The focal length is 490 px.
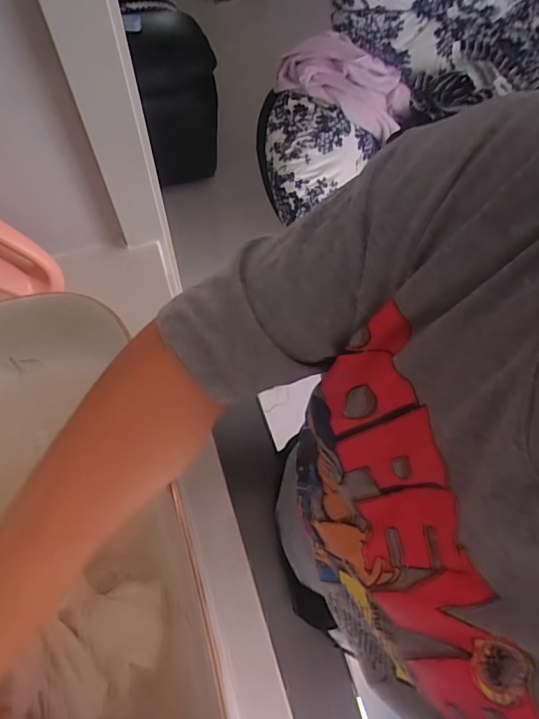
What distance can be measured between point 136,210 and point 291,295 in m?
0.353

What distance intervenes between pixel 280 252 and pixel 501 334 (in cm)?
14.2

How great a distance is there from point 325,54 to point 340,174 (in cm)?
36.4

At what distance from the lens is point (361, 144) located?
1.266m

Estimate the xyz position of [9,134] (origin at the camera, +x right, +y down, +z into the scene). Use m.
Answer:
(-0.246, -0.213, 0.453)

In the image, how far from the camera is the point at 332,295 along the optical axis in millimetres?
284

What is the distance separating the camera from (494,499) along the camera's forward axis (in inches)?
8.86

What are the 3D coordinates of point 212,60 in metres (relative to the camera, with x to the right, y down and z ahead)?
(-0.172, -0.897, 1.441)

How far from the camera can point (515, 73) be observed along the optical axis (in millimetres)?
1305

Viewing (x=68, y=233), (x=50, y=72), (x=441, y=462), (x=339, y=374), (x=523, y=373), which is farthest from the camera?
(x=68, y=233)

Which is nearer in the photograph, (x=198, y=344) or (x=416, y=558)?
(x=416, y=558)

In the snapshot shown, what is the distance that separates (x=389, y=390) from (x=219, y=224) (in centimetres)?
129.7

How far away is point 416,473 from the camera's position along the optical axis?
0.922ft

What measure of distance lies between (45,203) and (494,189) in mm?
476

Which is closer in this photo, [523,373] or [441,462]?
[523,373]

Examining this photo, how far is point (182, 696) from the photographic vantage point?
38.9cm

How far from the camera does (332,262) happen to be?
0.279 m

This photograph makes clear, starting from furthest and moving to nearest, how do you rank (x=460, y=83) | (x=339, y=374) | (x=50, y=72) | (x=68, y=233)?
(x=460, y=83) → (x=68, y=233) → (x=50, y=72) → (x=339, y=374)

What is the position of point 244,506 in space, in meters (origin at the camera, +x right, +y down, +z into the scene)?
(-0.036, 0.212, 0.717)

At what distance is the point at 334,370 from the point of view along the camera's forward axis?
317mm

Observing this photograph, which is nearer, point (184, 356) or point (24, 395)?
point (184, 356)

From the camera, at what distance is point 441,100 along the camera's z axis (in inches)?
52.34

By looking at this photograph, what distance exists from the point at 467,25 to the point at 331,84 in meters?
0.435
